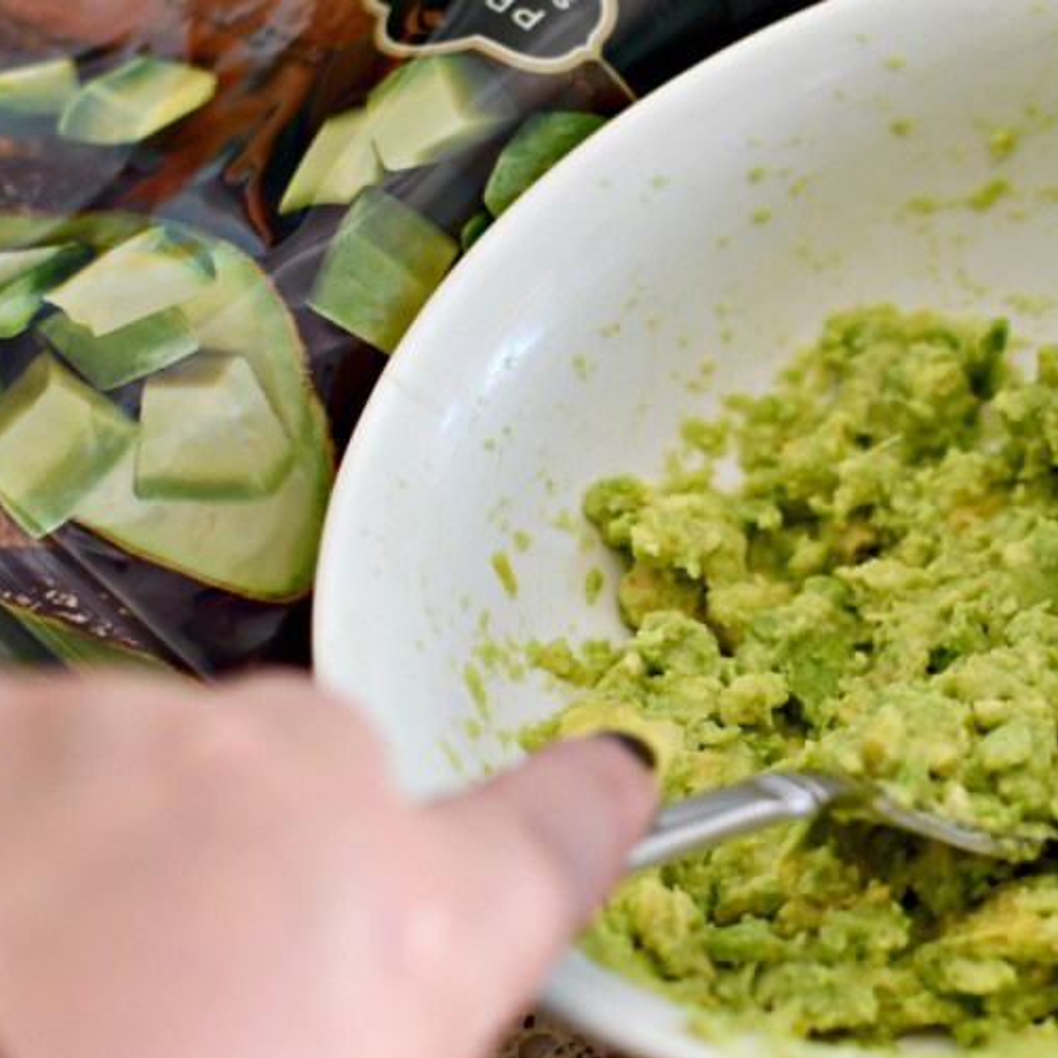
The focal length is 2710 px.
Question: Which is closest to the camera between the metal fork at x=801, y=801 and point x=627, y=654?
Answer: I'd say the metal fork at x=801, y=801.

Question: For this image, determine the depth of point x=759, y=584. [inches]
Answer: 18.8 in, roughly.

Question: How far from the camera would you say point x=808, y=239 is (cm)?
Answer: Looks like 49.9 cm.

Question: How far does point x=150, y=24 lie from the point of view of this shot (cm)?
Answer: Roughly 43.5 cm.

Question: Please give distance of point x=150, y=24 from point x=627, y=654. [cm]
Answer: Approximately 12.8 cm.

